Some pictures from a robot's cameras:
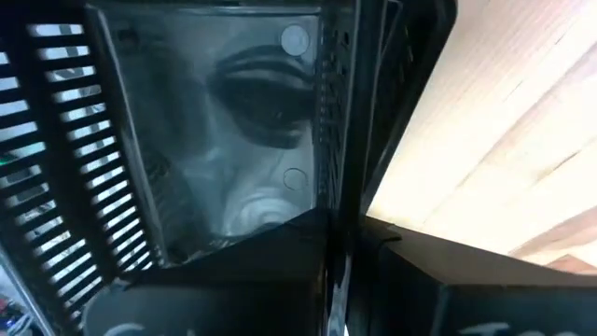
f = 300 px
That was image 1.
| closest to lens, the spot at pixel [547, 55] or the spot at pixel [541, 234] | spot at pixel [547, 55] |
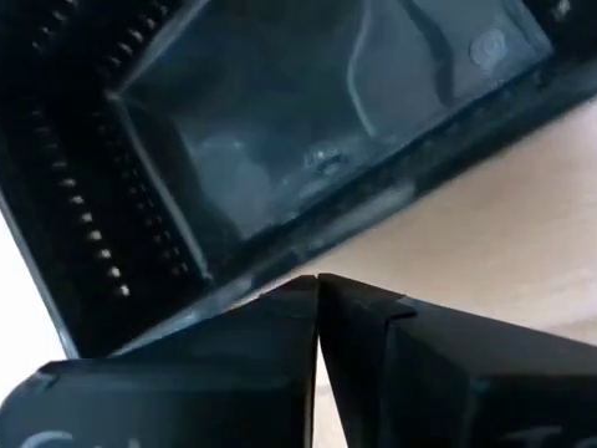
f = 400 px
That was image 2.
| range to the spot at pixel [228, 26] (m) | 0.143 |
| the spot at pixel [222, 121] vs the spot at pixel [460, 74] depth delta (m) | 0.028 |
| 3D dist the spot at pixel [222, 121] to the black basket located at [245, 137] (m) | 0.011 |
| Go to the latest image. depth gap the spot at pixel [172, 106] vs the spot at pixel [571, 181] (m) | 0.040 |
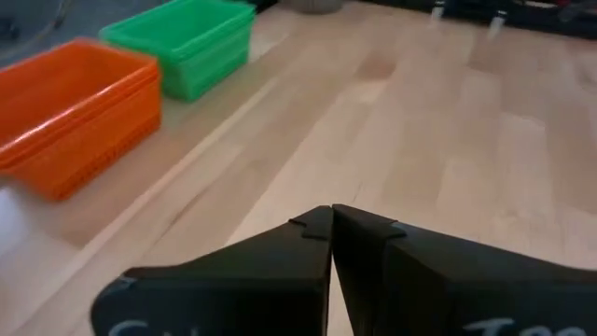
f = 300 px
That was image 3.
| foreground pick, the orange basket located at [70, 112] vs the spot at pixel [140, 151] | orange basket located at [70, 112] |
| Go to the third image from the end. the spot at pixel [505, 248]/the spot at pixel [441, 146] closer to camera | spot at pixel [441, 146] |
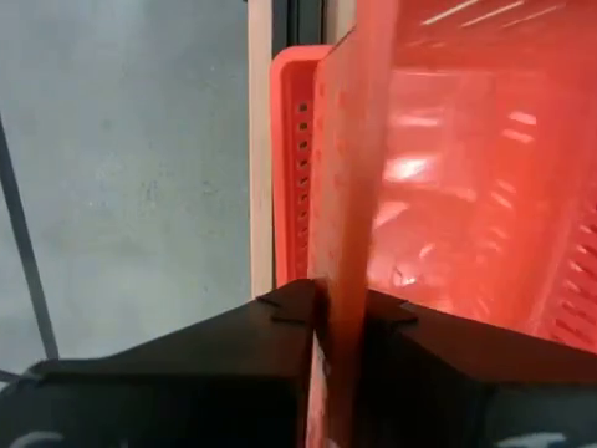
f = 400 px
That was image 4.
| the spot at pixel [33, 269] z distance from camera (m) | 1.187 |
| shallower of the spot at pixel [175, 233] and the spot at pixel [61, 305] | spot at pixel [175, 233] |
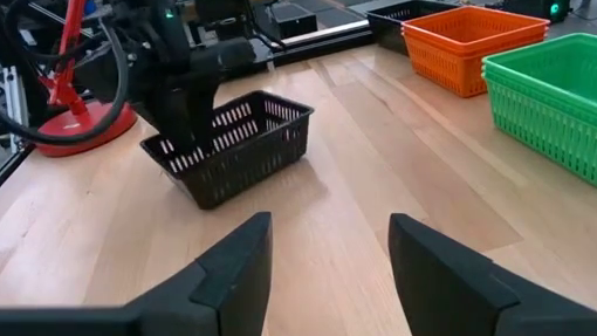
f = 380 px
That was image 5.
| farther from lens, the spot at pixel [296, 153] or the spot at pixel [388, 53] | spot at pixel [388, 53] |
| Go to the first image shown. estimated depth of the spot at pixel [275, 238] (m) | 0.063 |
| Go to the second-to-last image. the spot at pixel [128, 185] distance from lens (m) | 1.013 |
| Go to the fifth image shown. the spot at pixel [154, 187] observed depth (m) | 0.414 |
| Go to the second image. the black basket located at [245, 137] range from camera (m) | 0.146 |
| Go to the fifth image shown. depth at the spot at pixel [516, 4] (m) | 3.405 |
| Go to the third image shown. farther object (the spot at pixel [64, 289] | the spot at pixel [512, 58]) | spot at pixel [512, 58] |
